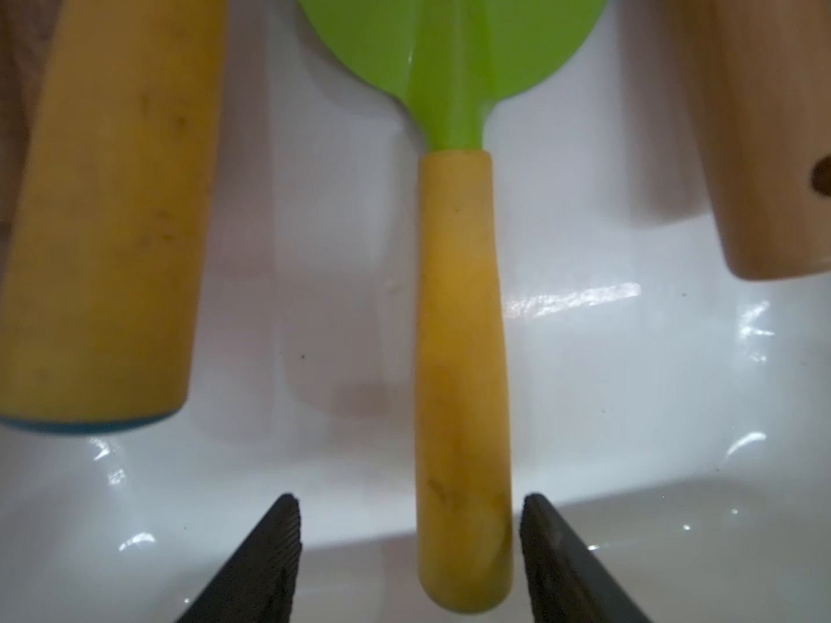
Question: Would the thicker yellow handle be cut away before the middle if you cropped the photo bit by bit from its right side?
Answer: no

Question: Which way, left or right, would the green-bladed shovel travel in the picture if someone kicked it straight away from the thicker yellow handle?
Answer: right

